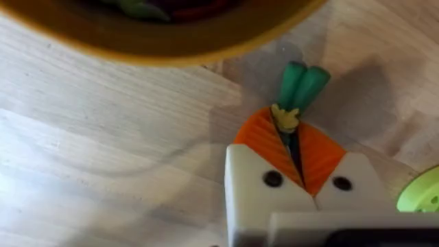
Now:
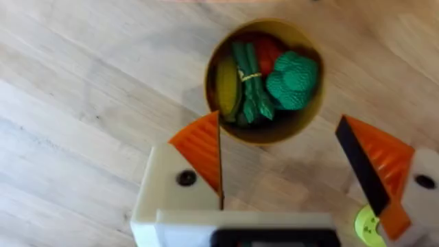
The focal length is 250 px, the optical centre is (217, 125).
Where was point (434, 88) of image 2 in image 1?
out of view
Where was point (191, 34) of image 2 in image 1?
out of view
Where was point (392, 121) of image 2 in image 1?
out of view
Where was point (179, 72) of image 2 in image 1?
out of view
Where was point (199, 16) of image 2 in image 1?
out of view
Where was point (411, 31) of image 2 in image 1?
out of view
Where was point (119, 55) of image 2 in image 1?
out of view
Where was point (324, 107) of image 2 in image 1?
out of view
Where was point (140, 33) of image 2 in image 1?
out of view
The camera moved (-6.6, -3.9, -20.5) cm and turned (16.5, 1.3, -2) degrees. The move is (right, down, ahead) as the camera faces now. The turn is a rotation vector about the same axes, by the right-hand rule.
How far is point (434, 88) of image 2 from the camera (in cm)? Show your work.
In image 1: out of view, so can't triangulate
Depth ≈ 41.2 cm
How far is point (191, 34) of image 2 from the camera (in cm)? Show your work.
In image 1: out of view, so can't triangulate
Depth ≈ 37.0 cm
